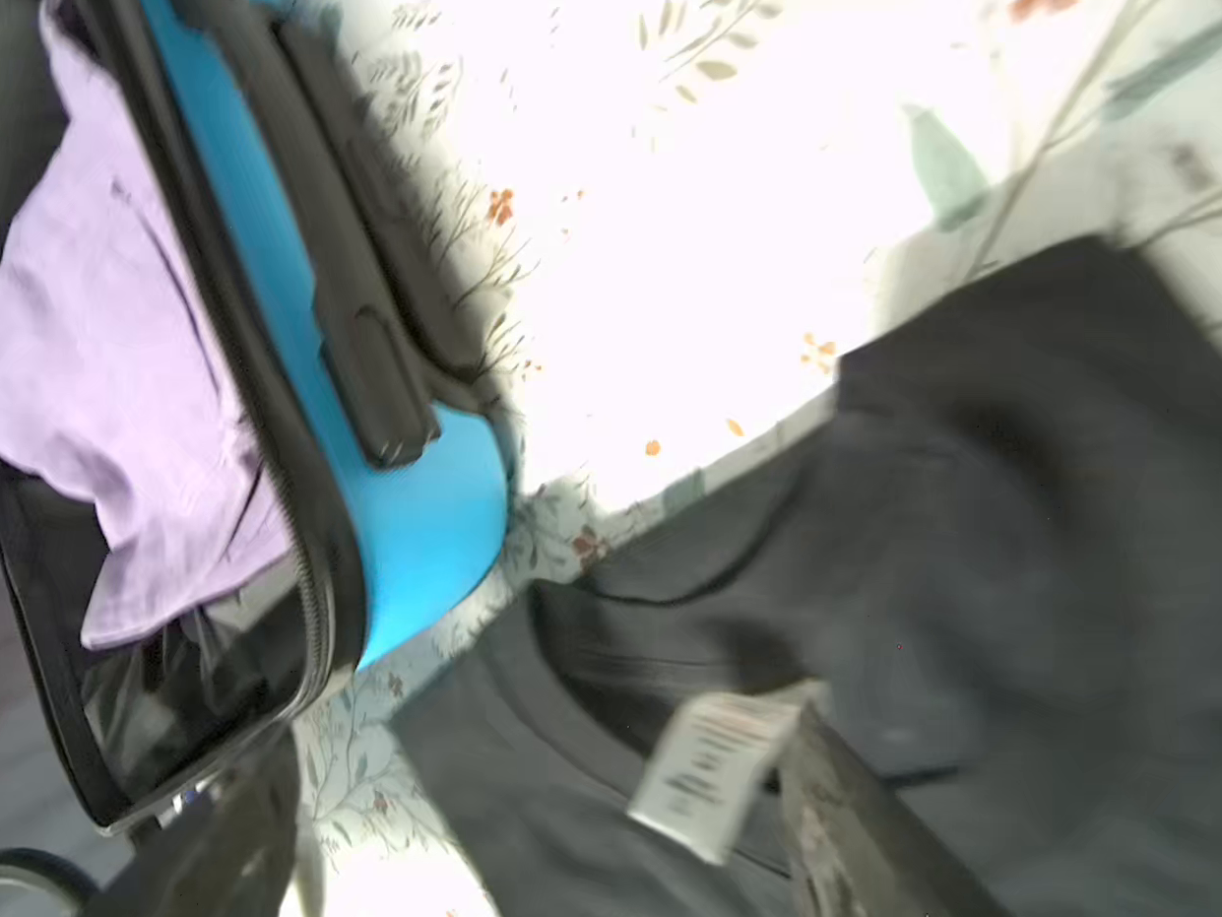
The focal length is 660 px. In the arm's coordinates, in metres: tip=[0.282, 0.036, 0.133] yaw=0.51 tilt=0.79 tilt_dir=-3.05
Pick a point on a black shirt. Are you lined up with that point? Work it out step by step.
Black shirt: at (1116, 573)
Where the gripper would land if lowered straight down: (825, 527)
Gap right in the image ≈ 0.058 m
Gap up in the image ≈ 0.006 m, after correcting for the viewing angle (in raw pixels, the point is below the landing spot)
Image right, in the arm's axes = (cos(yaw), sin(yaw)) = (cos(0.51), sin(0.51)) = (0.873, 0.488)
Image up, in the arm's axes = (-sin(yaw), cos(yaw)) = (-0.488, 0.873)
Move = gap right * image right + gap up * image up = 0.058 * (0.873, 0.488) + 0.006 * (-0.488, 0.873) = (0.048, 0.034) m
Goal = tip + move = (0.282, 0.036) + (0.048, 0.034) = (0.330, 0.070) m
Distance to move = sqrt(0.048^2 + 0.034^2) = 0.059 m
Lined up (within 0.02 m)? 0.059 >= 0.02, so no
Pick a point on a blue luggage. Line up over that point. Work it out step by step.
Blue luggage: at (291, 215)
Where the gripper would land if lowered straight down: (825, 527)
Gap right in the image ≈ -0.155 m
Gap up in the image ≈ 0.079 m
Image right, in the arm's axes = (cos(yaw), sin(yaw)) = (cos(0.51), sin(0.51)) = (0.873, 0.488)
Image up, in the arm's axes = (-sin(yaw), cos(yaw)) = (-0.488, 0.873)
Move = gap right * image right + gap up * image up = -0.155 * (0.873, 0.488) + 0.079 * (-0.488, 0.873) = (-0.174, -0.007) m
Goal = tip + move = (0.282, 0.036) + (-0.174, -0.007) = (0.108, 0.029) m
Distance to move = sqrt((-0.174)^2 + (-0.007)^2) = 0.174 m
Lined up to begin with (within 0.02 m)? 0.174 >= 0.02, so no
